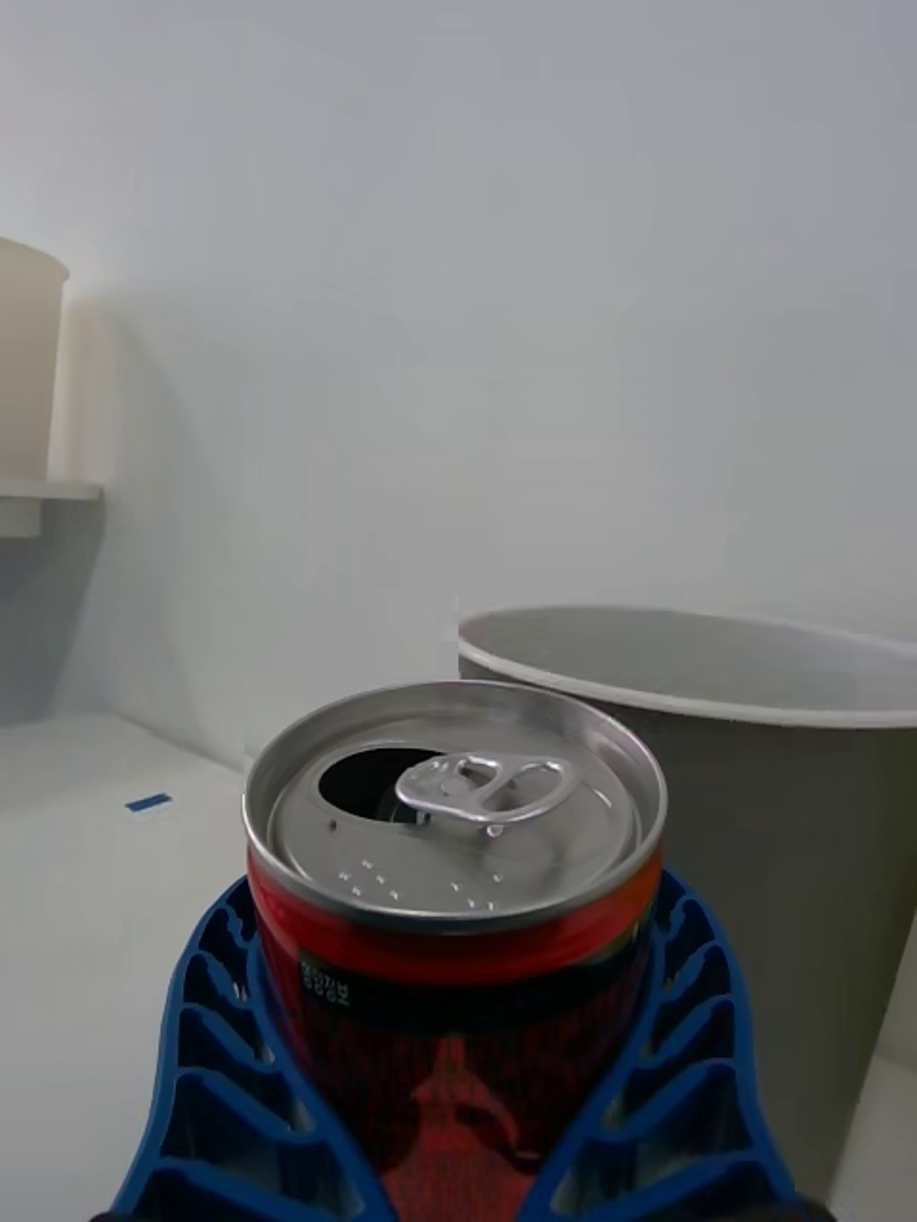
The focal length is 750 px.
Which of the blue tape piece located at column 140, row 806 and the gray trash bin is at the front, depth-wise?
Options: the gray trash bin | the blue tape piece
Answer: the gray trash bin
